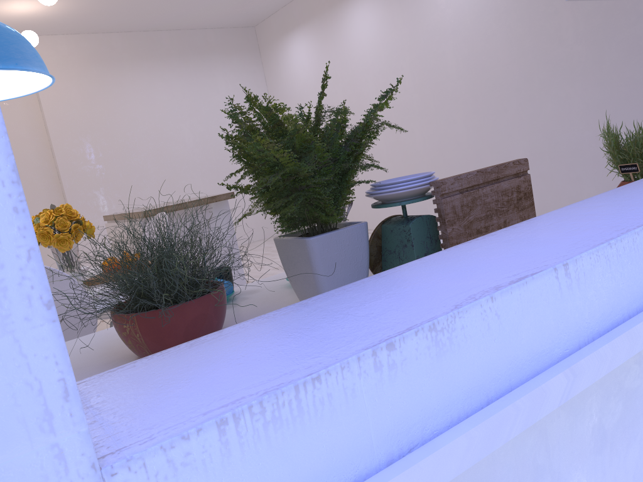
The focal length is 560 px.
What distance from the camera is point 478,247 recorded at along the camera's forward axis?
66cm

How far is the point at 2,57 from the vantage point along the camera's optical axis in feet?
5.77

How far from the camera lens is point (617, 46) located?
393cm

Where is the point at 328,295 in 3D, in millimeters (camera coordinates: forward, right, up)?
(577, 7, -56)

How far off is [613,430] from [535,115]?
4069 mm

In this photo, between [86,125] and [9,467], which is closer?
[9,467]

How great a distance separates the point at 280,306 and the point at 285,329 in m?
0.86

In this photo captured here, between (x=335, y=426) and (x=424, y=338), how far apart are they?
0.10 meters

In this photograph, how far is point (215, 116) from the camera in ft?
24.6

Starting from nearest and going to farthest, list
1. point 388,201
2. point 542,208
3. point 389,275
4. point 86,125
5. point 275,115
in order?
1. point 389,275
2. point 275,115
3. point 388,201
4. point 542,208
5. point 86,125

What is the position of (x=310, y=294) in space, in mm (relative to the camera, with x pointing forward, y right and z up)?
(1209, -24, -115)

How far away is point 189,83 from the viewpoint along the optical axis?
7.29 m

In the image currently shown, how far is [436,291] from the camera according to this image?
51cm

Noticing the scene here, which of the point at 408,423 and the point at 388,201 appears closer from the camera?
the point at 408,423

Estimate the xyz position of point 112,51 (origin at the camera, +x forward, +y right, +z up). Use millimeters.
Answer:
(6750, -2538, 2302)

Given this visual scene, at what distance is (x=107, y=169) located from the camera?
6736 mm

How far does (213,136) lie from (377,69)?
101 inches

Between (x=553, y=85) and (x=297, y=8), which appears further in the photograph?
(x=297, y=8)

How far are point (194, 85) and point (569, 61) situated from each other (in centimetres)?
476

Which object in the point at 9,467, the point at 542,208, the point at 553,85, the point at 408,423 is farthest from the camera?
the point at 542,208

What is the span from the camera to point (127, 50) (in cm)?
685

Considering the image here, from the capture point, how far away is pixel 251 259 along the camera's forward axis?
20.6 feet

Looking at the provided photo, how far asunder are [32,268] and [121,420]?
130 mm
